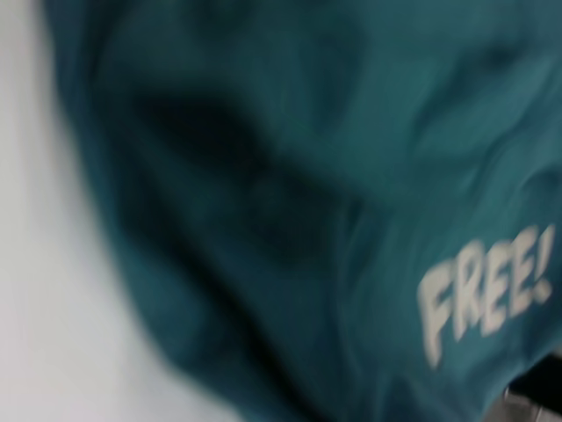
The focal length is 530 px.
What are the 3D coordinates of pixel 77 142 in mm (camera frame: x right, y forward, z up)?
(-56, 153, 20)

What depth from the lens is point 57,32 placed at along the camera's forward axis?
0.146 metres

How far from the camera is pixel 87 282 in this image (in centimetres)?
15.6

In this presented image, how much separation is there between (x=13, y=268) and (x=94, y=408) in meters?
0.049

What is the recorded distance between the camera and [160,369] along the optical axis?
0.177 m

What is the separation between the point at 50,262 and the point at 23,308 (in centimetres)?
1.4

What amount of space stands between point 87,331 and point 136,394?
2.9 centimetres

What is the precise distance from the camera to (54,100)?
0.147m

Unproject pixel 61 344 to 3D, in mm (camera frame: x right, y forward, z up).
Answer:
(-60, 152, -37)

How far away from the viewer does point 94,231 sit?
6.18 inches

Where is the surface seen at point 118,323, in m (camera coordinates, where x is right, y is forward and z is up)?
(-0.048, 0.165, -0.033)

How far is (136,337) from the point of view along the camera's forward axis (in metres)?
0.169

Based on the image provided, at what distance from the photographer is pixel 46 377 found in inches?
5.87

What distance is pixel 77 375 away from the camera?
156 millimetres

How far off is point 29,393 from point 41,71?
8.7cm

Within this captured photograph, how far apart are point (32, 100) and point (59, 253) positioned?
4.2 centimetres

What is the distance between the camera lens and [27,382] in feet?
0.478

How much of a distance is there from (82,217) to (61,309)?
0.027 metres
